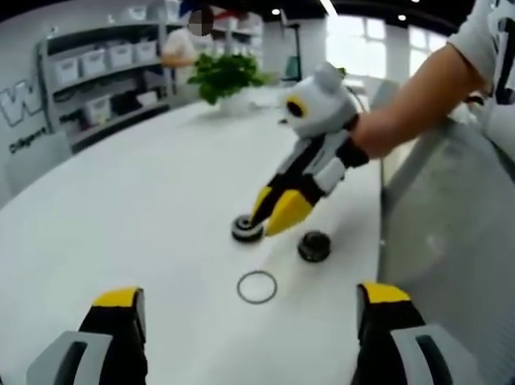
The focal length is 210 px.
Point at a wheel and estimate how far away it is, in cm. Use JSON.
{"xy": [244, 233], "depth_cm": 26.6}
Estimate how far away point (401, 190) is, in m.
0.305
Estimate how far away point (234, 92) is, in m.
0.816
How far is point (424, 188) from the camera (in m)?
0.248
